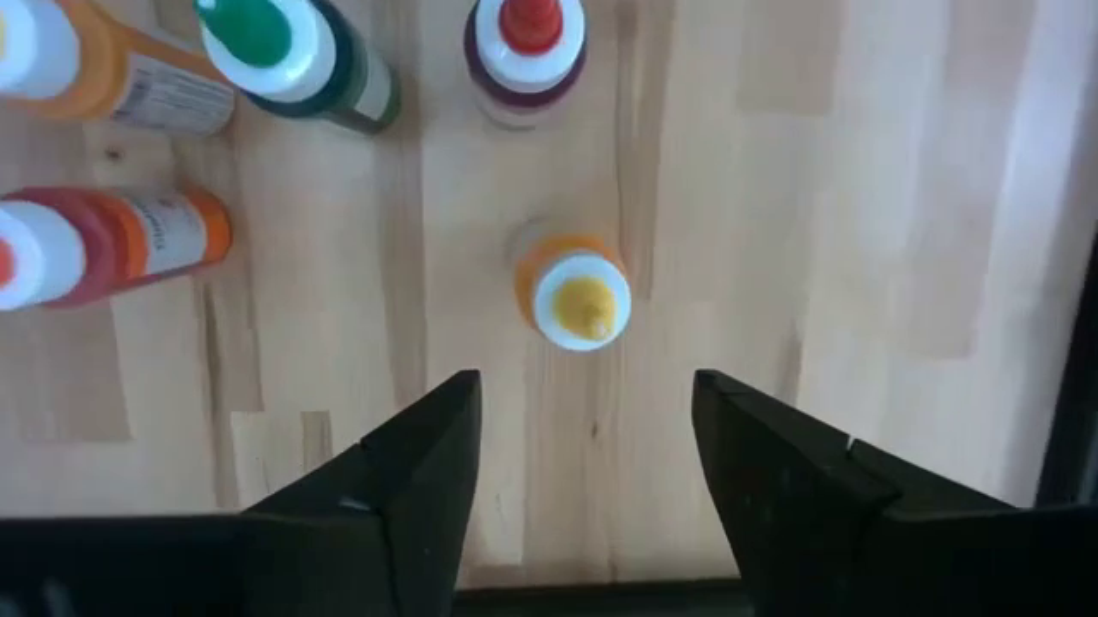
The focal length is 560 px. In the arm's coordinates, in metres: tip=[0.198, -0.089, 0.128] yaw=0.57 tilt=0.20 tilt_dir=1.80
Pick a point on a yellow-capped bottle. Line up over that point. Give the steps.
Yellow-capped bottle: pixel (579, 297)
Going straight down, the gripper lands at: (575, 350)
Gap right in the image ~ 0.001 m
Gap up in the image ~ 0.014 m
Image right, in the arm's axes = (cos(yaw), sin(yaw)) = (cos(0.57), sin(0.57)) = (0.842, 0.540)
Image up, in the arm's axes = (-sin(yaw), cos(yaw)) = (-0.540, 0.842)
Move = gap right * image right + gap up * image up = 0.001 * (0.842, 0.540) + 0.014 * (-0.540, 0.842) = (-0.007, 0.012) m
Target = tip + move = (0.198, -0.089) + (-0.007, 0.012) = (0.191, -0.077) m
Distance to move = sqrt((-0.007)**2 + 0.012**2) = 0.014 m
Lined up before moving (within 0.02 m)? 0.014 < 0.02, so yes
